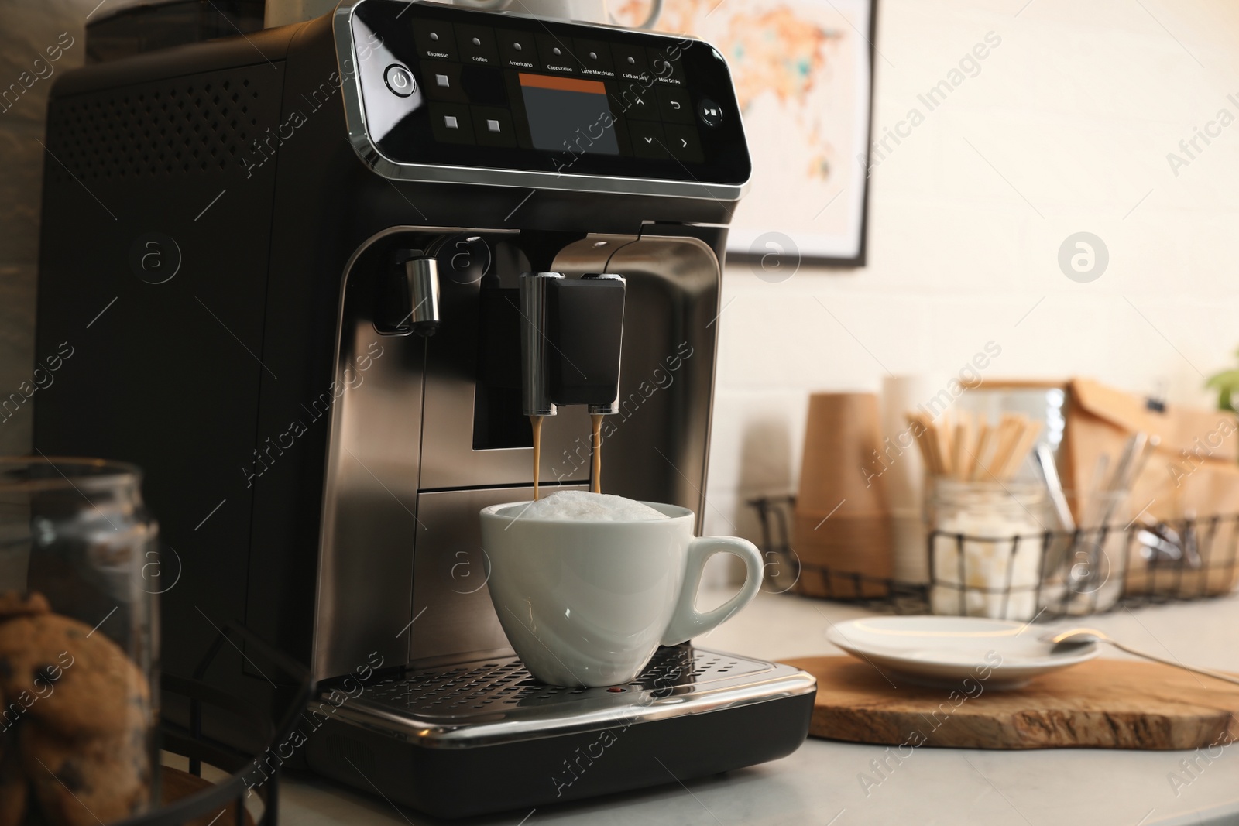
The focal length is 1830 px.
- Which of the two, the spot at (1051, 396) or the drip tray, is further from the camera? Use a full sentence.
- Comparing the drip tray and the spot at (1051, 396), the more distant object is the spot at (1051, 396).
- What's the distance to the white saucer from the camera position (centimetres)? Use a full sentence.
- The z-distance from the camera to the white saucer is 98.4 cm.
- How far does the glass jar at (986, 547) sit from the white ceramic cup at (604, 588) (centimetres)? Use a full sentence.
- The glass jar at (986, 547) lies at a distance from the white ceramic cup at (604, 588) of about 45.9 cm.
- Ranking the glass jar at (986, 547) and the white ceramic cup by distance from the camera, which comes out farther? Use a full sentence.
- Of the two, the glass jar at (986, 547) and the white ceramic cup, the farther is the glass jar.
